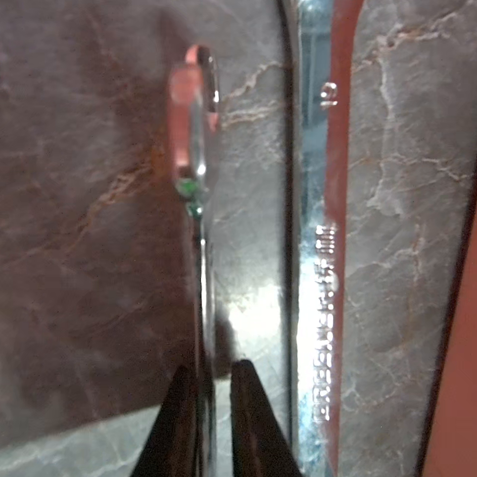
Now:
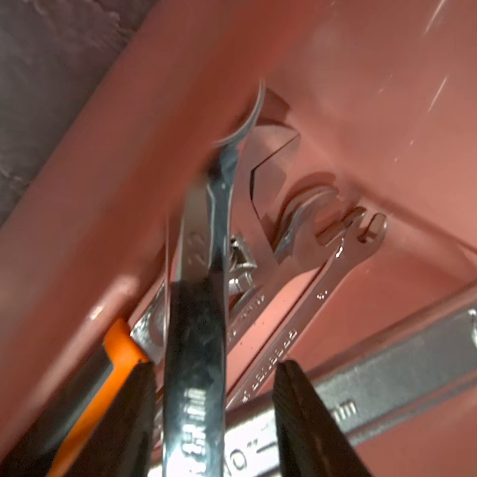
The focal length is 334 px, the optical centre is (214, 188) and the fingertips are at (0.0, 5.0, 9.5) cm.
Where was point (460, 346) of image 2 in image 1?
out of view
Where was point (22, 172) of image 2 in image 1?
[465, 169]
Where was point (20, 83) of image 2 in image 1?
[447, 101]
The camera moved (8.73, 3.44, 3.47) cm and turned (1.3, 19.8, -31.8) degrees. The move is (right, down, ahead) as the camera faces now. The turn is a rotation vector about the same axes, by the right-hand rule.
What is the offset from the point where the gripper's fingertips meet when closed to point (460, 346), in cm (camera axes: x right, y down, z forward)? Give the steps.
Match in image 1: out of view, so can't triangulate
Estimated depth ≈ 10.7 cm
Right of the camera ≈ 7.9 cm
Down from the camera ≈ 4.8 cm
From the fingertips = (right, down, depth) − fingertips = (7.9, 4.8, 10.7) − (0.0, 5.0, 9.5) = (7.9, -0.2, 1.2) cm
Would the fingertips close on that exact spot? no
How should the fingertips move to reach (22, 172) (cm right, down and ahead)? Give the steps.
Match in image 1: (465, 169)
Lens distortion: small
With the camera's turn undone = (465, 169) rotated by (-1.3, -19.8, 31.8) degrees = (298, 264)
Parallax in x = 298 − 22 = 276 px
Pixels from centre = 298 − 214 = 84 px
Depth = (focal length × move right − pixels from centre × move ahead) / parallax = (334 × 8.73 − 84 × 3.47) / 276 = (2915.82 − 291.48) / 276 = 2624.34 / 276 = 9.5 cm
Right of the camera = (x − centre x) × depth / focal length = (22 − 214) × 9.5 / 334 = -5.5 cm
Down from the camera = (y − centre y) × depth / focal length = (172 − 188) × 9.5 / 334 = -0.5 cm
From the fingertips = (right, down, depth) − fingertips = (-5.5, -0.5, 9.5) − (0.0, 5.0, 9.5) = (-5.5, -5.5, 0.0) cm
Would the fingertips close on that exact spot? no
